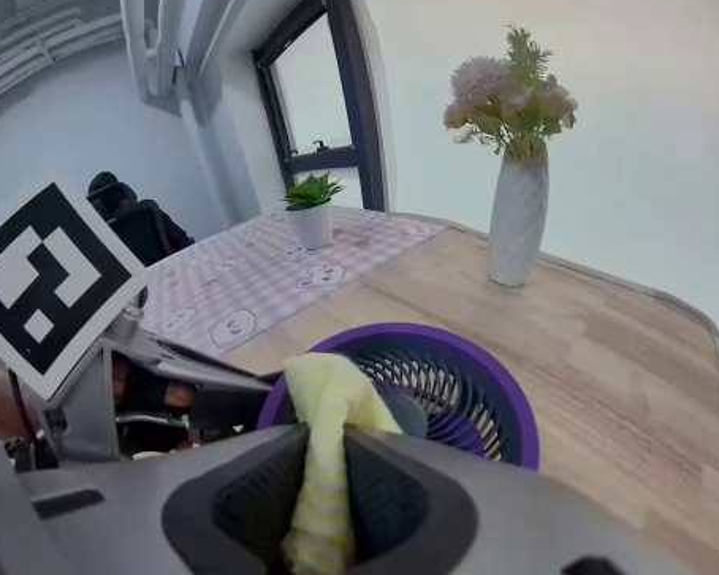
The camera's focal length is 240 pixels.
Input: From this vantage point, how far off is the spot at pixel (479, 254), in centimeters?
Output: 43.1 centimeters
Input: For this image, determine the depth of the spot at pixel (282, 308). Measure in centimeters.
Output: 36.3 centimeters
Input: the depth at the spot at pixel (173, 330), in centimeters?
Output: 35.1 centimeters
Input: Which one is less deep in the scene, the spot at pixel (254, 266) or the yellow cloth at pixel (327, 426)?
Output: the yellow cloth at pixel (327, 426)
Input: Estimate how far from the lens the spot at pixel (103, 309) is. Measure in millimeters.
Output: 59 millimeters
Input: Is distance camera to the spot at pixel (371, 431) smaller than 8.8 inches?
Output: yep
